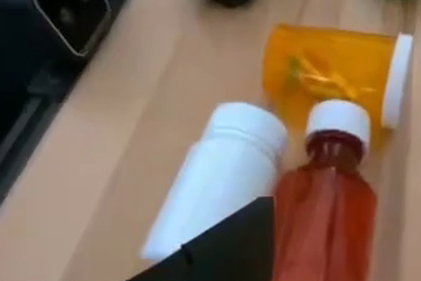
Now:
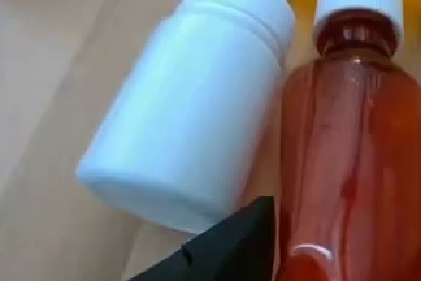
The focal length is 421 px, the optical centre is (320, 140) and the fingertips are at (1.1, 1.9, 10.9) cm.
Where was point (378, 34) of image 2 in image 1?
[349, 148]
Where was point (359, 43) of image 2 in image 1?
[334, 155]
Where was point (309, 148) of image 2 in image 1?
[290, 238]
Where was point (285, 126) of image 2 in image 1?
[278, 214]
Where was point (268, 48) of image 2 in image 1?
[267, 159]
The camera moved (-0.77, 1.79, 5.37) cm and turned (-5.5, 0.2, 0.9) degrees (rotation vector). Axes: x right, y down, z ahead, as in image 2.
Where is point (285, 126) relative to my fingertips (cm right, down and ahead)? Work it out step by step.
In image 1: (278, 214)
Lens distortion: small
Corrected for the turn = (278, 214) rotated by (5.5, -0.2, -0.9) degrees = (278, 174)
Disparity in y = 174 - 126 = 48 px
Pixels from centre = 174 - 140 = 34 px
Depth = (focal length · move down - pixels from centre · move ahead) / disparity = (421 · 1.79 - 34 · 5.37) / 48 = (753.59 - 182.58) / 48 = 571.01 / 48 = 11.9 cm
Right of the camera = (x - centre x) · depth / focal length = (285 - 320) · 11.9 / 421 = -1.0 cm
Down from the camera = (y - centre y) · depth / focal length = (126 - 140) · 11.9 / 421 = -0.4 cm
From the fingertips = (right, down, depth) - fingertips = (-1.0, -0.4, 11.9) - (1.1, 1.9, 10.9) = (-2.1, -2.3, 1.0) cm
Is that point where the fingertips would close? no
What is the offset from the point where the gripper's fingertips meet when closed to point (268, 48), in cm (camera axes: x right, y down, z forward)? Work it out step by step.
In image 1: (267, 159)
Lens distortion: small
Corrected for the turn = (267, 159) rotated by (5.5, -0.2, -0.9) degrees = (265, 119)
Disparity in y = 119 - 48 = 71 px
Pixels from centre = 119 - 140 = -21 px
Depth = (focal length · move down - pixels from centre · move ahead) / disparity = (421 · 1.79 - (-21) · 5.37) / 71 = (753.59 - (-112.77)) / 71 = 866.36 / 71 = 12.2 cm
Right of the camera = (x - centre x) · depth / focal length = (268 - 320) · 12.2 / 421 = -1.5 cm
Down from the camera = (y - centre y) · depth / focal length = (48 - 140) · 12.2 / 421 = -2.7 cm
From the fingertips = (right, down, depth) - fingertips = (-1.5, -2.7, 12.2) - (1.1, 1.9, 10.9) = (-2.6, -4.6, 1.3) cm
Is that point where the fingertips would close? no
